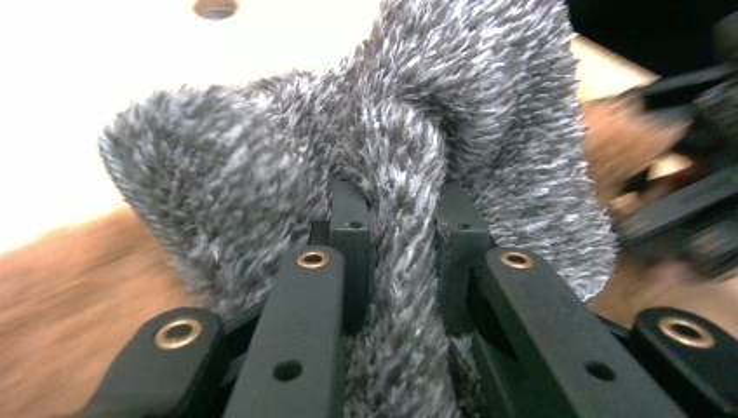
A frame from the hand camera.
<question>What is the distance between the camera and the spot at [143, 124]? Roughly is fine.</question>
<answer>approximately 9 cm</answer>
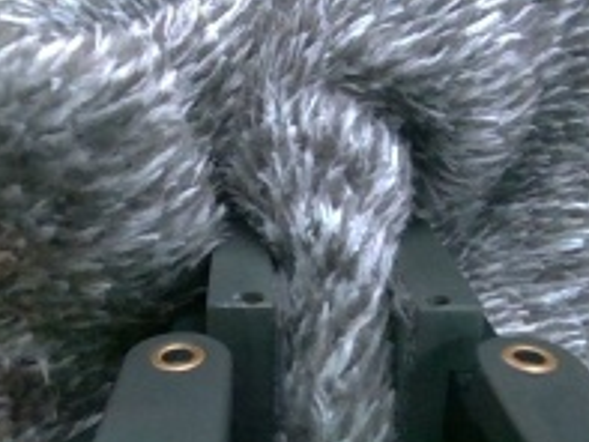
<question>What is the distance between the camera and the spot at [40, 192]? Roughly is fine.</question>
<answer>approximately 8 cm</answer>
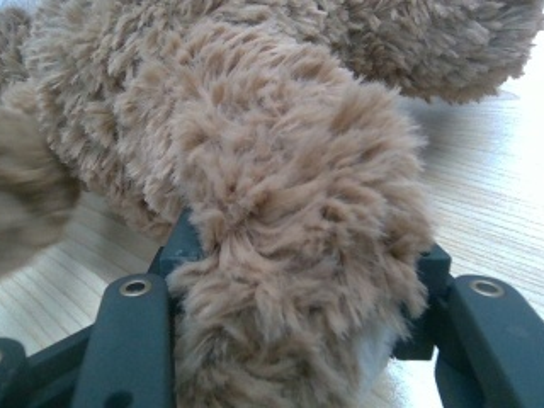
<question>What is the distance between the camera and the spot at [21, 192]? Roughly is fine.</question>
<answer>approximately 12 cm</answer>
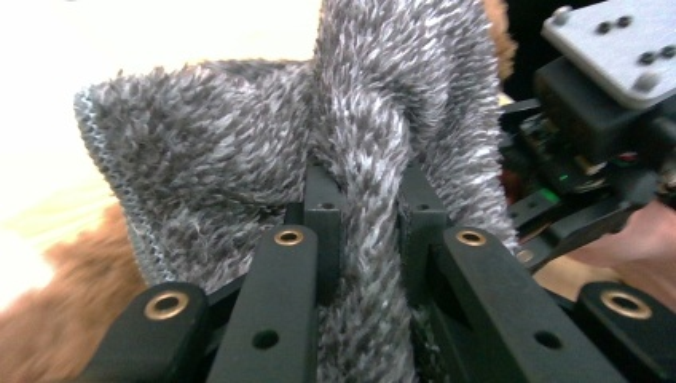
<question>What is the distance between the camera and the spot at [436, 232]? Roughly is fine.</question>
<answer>approximately 8 cm</answer>
